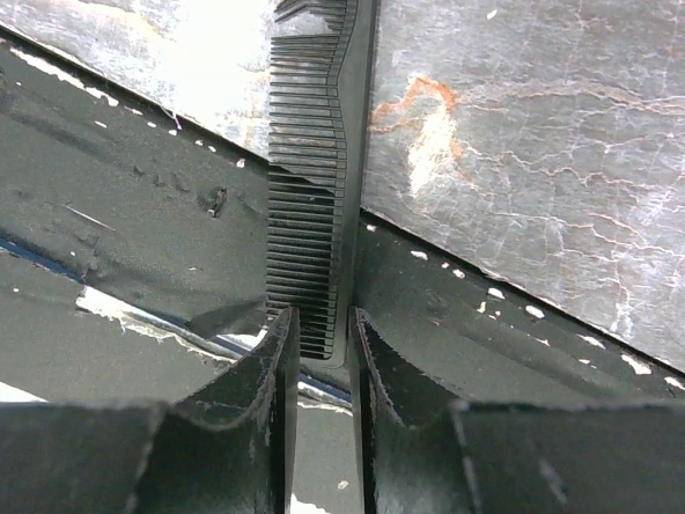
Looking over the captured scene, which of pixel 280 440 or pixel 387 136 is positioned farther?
pixel 387 136

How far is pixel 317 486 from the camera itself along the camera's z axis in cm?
17.6

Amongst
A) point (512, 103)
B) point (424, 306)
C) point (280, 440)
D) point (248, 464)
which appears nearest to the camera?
point (248, 464)

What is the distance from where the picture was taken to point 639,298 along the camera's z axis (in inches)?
5.88

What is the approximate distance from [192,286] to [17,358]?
71mm

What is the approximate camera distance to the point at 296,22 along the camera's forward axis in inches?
4.78

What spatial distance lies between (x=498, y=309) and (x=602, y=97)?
0.229 ft

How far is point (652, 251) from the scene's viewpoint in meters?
0.143

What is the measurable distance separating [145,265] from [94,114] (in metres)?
0.049

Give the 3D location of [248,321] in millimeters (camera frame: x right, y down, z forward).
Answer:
(-32, 22, 153)

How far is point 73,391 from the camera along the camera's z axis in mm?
162

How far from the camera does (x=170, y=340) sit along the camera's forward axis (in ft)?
0.503

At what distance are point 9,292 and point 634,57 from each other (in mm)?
203

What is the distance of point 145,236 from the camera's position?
5.66 inches

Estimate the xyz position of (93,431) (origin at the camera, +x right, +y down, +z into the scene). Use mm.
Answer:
(-18, 13, 33)

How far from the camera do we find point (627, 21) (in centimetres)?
12.0

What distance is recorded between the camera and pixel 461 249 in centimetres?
14.4

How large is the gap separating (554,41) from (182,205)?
0.117 m

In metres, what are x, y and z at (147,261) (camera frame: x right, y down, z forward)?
(-0.064, 0.001, 0.146)

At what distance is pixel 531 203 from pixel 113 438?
5.22 inches

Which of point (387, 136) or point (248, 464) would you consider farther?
point (387, 136)

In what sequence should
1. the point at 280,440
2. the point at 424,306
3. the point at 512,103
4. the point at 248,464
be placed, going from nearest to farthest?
1. the point at 248,464
2. the point at 280,440
3. the point at 512,103
4. the point at 424,306

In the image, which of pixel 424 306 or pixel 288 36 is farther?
pixel 424 306
